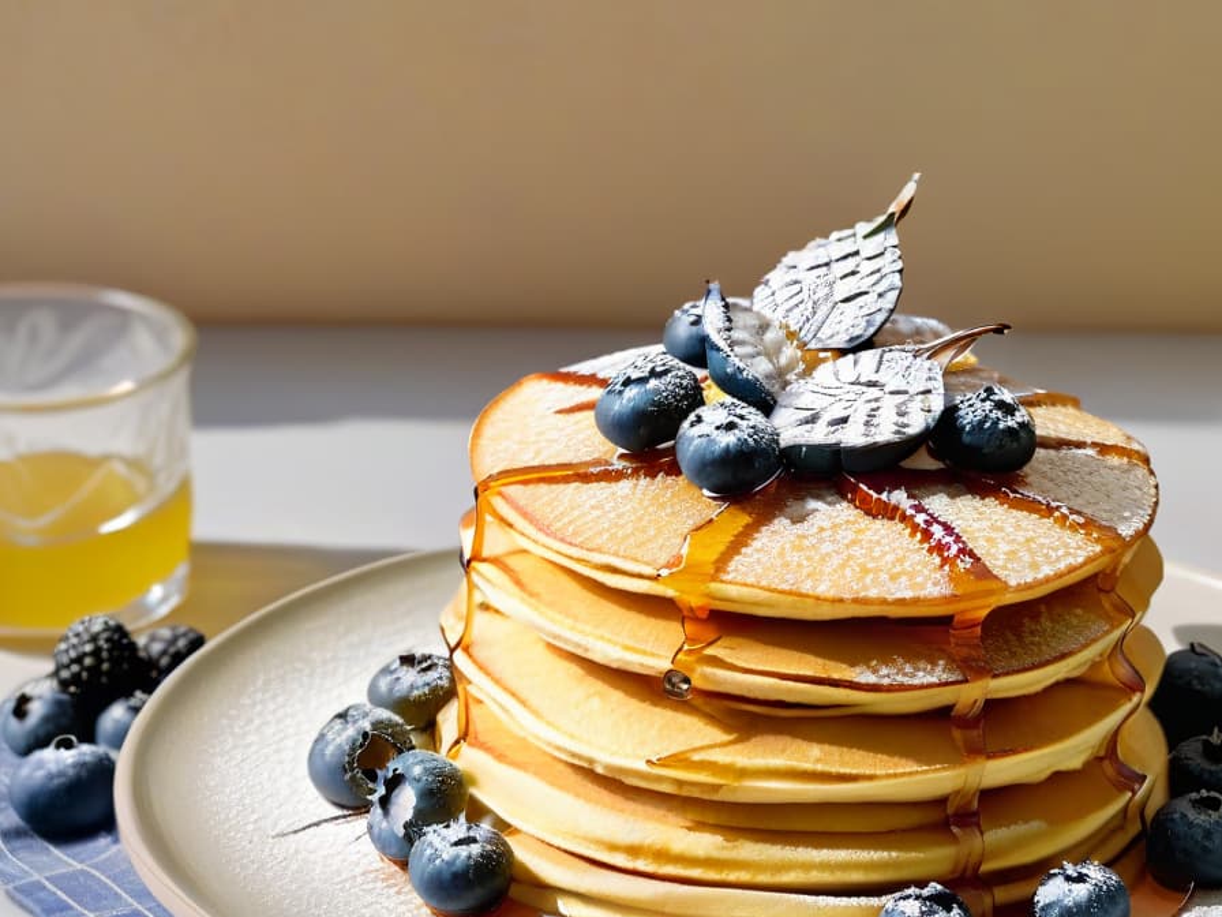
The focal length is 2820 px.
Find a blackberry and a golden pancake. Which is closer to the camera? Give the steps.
Blackberry: at (98, 661), depth ≈ 57.8 cm
Golden pancake: at (782, 828), depth ≈ 47.6 cm
Comparison: 47.6 < 57.8
Answer: golden pancake
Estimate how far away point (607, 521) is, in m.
0.483
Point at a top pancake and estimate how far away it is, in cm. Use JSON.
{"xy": [812, 515], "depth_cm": 48.0}
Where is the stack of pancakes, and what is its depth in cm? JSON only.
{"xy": [797, 676], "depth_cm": 46.3}
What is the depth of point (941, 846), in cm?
47.6
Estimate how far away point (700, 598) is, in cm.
46.7
